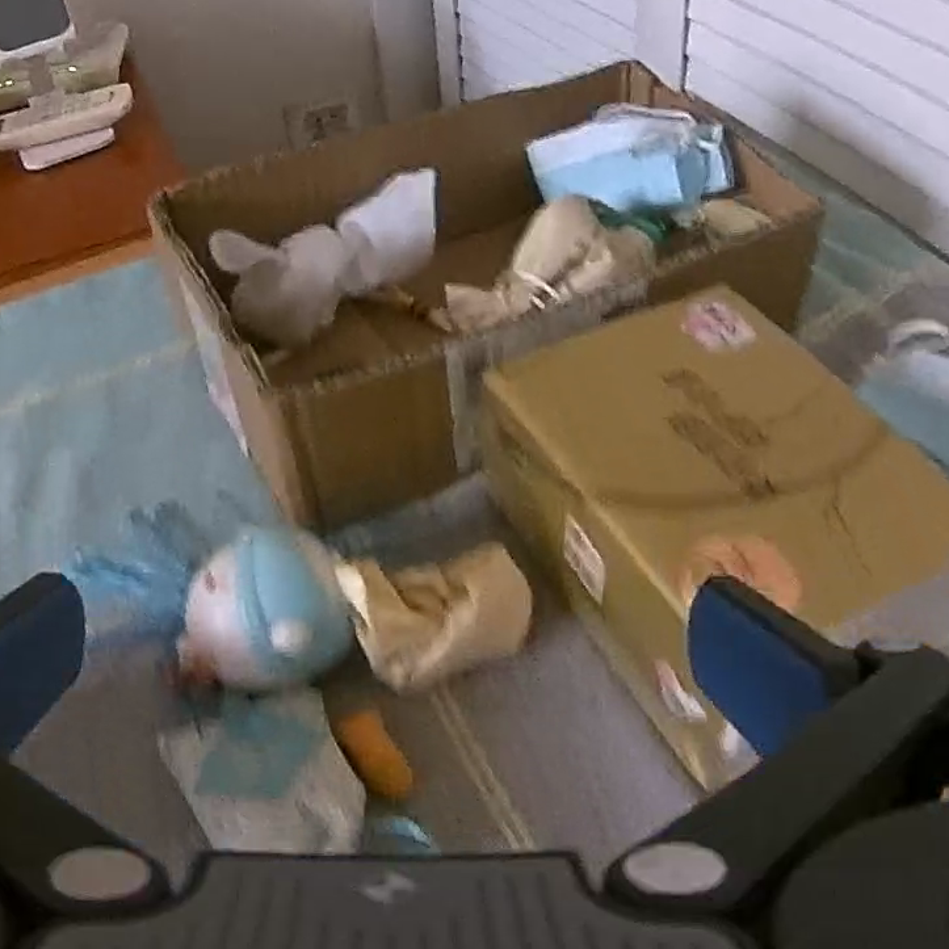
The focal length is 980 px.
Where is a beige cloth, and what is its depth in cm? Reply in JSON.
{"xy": [431, 624], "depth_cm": 26.3}
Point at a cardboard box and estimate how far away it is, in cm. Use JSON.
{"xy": [671, 446], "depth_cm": 25.8}
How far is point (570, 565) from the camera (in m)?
0.275
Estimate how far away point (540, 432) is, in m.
0.272
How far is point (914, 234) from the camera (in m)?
0.446
